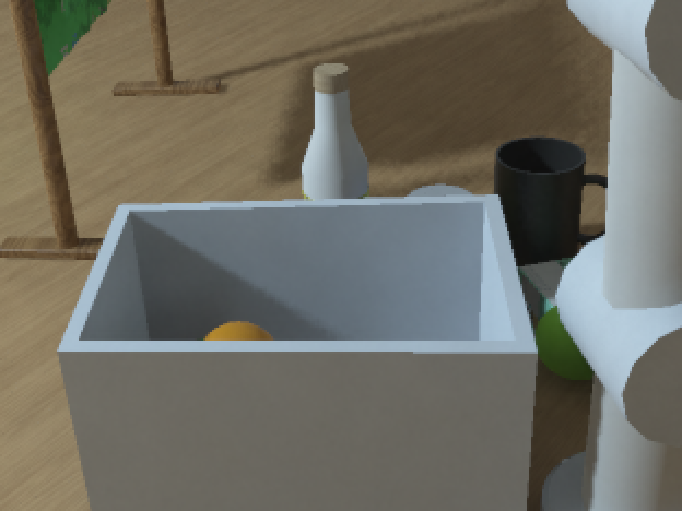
Question: Can you tell how far the spot at pixel (355, 446) is from the camera? Use a full sentence.
Answer: The spot at pixel (355, 446) appears at a camera distance of 67.9 cm.

Question: Roughly how far is the spot at pixel (169, 407) from the mug near (543, 197) in the actual scene? Use a full sentence.
Answer: From the spot at pixel (169, 407) to the mug near (543, 197) it is 45.3 cm.

Question: Check which of the spot at pixel (481, 453) and the mug near (543, 197) is farther from the camera. Use a full sentence.
Answer: Between the spot at pixel (481, 453) and the mug near (543, 197), the more distant from the lens is the mug near (543, 197).

Question: The spot at pixel (405, 236) vs the spot at pixel (169, 407), which is nearer the lens? Use a full sentence.
Answer: Of the spot at pixel (405, 236) and the spot at pixel (169, 407), the one in front from the camera's view is the spot at pixel (169, 407).

Question: Is the spot at pixel (304, 309) nearer to the camera than the spot at pixel (267, 184), or the other way round? Use a full sentence.
Answer: For the spot at pixel (267, 184) versus the spot at pixel (304, 309), closer to the camera is the spot at pixel (304, 309).

Question: Between the spot at pixel (267, 184) and the spot at pixel (481, 453), what's the distance? Use a full sentence.
Answer: The spot at pixel (267, 184) and the spot at pixel (481, 453) sit about 59.3 cm from each other.

Question: Tell me the distance from the viewpoint to the spot at pixel (438, 282). Use a full sentence.
Answer: The camera is separated from the spot at pixel (438, 282) by 83.6 cm.

